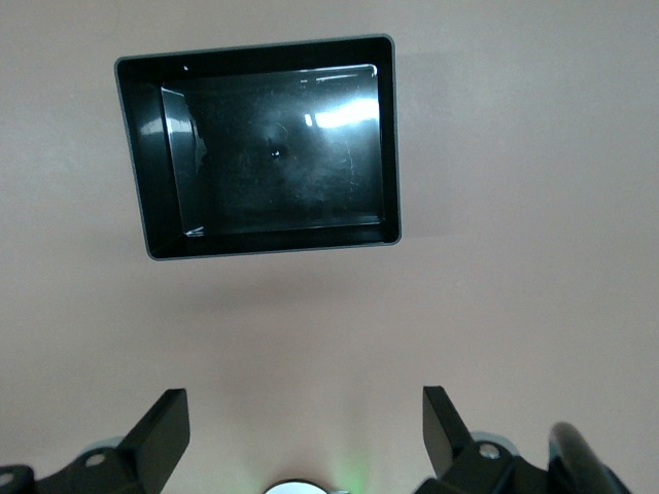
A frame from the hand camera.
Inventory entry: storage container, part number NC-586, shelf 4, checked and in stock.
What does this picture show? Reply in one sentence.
An empty black rectangular tray sits on a pale beige surface, with dark gripper fingers reaching in from the bottom edge.
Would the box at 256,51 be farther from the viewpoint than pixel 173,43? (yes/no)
No.
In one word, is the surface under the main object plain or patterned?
Plain
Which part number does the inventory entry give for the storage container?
NC-586
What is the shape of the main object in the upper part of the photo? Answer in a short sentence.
It is a rectangle with slightly rounded corners.
